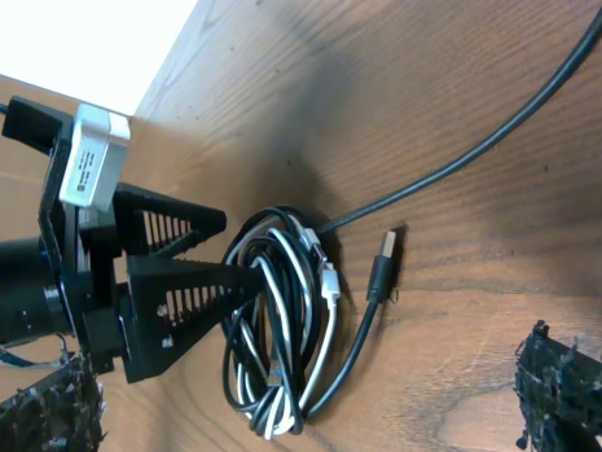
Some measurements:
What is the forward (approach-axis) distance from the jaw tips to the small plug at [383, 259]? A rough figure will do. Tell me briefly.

Approximately 10 centimetres.

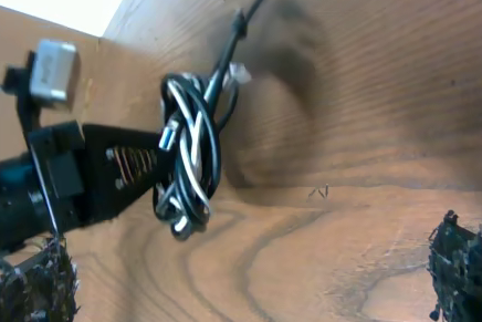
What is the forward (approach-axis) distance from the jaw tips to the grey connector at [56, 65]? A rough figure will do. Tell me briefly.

Approximately 16 centimetres.

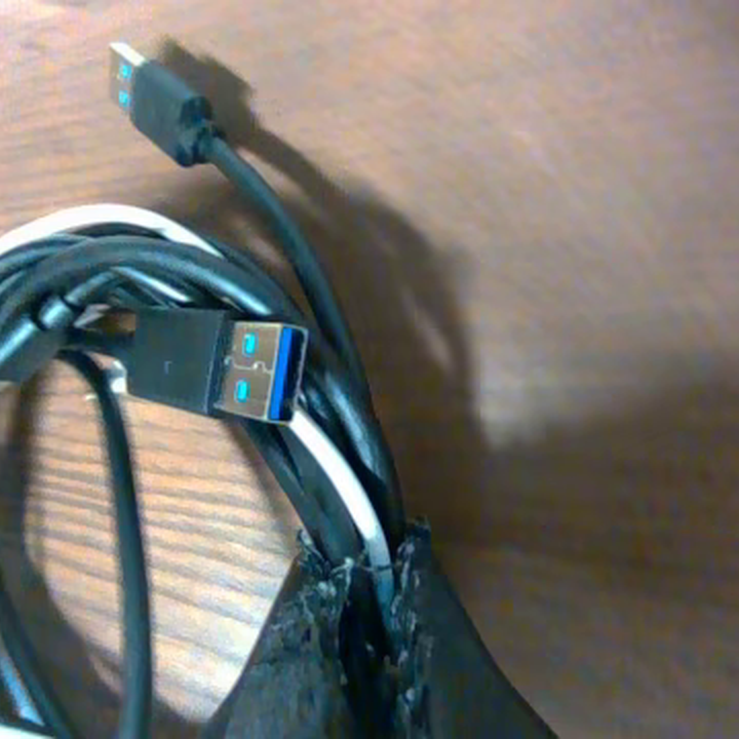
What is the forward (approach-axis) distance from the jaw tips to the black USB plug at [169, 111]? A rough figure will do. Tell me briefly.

Approximately 6 centimetres.

